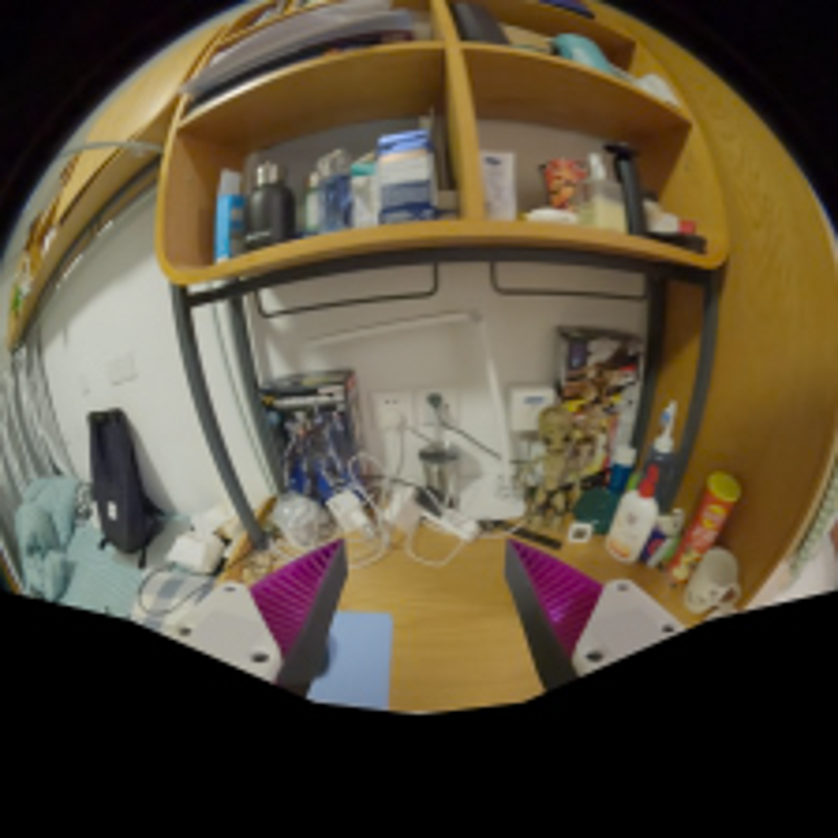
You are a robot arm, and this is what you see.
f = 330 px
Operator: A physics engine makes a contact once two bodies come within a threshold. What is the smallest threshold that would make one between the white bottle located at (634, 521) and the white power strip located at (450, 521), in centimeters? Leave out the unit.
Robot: 25.0
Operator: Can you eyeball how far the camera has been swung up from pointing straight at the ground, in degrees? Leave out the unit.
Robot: 64
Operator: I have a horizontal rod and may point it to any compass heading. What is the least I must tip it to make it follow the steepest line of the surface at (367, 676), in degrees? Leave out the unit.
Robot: 1
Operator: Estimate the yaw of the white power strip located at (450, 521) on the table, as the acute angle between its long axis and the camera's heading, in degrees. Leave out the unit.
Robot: 47
